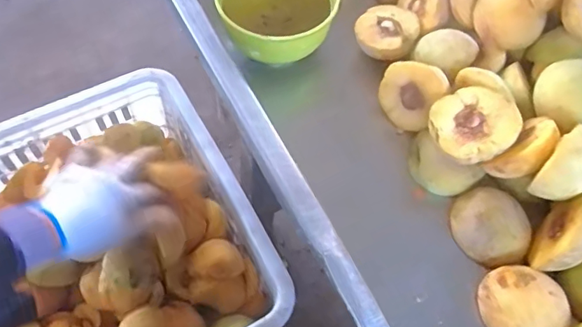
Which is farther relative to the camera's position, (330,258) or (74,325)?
(74,325)

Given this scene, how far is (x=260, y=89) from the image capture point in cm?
49.4

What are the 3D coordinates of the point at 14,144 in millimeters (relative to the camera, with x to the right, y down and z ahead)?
(-330, -23, 568)

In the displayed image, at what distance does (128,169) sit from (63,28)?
594mm

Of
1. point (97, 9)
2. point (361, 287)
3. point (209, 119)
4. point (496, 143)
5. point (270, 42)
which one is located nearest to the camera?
point (361, 287)

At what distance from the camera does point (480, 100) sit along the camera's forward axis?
0.39 meters

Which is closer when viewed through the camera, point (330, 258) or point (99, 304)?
point (330, 258)

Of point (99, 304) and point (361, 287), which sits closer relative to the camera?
point (361, 287)

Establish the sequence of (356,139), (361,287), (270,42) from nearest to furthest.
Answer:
(361,287) < (270,42) < (356,139)

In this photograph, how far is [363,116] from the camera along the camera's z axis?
0.48 m

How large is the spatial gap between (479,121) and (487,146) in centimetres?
2.1

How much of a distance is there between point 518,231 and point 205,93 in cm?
61.4

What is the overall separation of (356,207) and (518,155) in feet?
0.49

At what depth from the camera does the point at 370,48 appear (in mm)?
459

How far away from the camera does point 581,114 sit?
0.38 metres

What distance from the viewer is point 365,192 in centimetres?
46.7

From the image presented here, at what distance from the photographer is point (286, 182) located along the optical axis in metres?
0.36

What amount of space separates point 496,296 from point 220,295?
0.917ft

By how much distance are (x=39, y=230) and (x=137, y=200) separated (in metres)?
0.10

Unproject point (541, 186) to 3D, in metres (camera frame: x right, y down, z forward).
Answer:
(0.178, 0.016, 0.368)

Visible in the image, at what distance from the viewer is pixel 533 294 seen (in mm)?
355

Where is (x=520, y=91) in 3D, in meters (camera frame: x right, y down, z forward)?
(0.186, -0.059, 0.415)

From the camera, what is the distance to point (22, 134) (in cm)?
56.3
